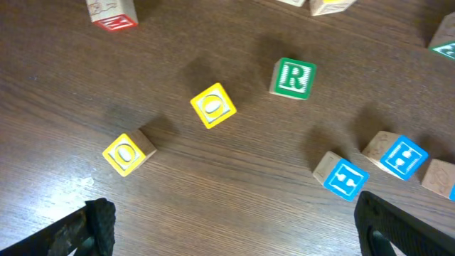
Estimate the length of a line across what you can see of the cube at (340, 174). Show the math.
Real size ≈ 2.9 cm
Edges: (331, 190), (348, 162)
Apparent size = √((348 − 331)² + (190 − 162)²) = 33 px
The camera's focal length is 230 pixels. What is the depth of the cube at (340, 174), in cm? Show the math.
Depth = focal length × real size / apparent size = 230 × 2.9 / 33 = 20.2 cm
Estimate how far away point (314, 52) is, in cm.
22.0
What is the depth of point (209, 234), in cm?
24.8
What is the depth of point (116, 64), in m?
0.23
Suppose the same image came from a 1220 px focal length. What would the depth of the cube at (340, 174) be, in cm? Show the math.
Depth = focal length × real size / apparent size = 1220 × 2.9 / 33 = 107.2 cm
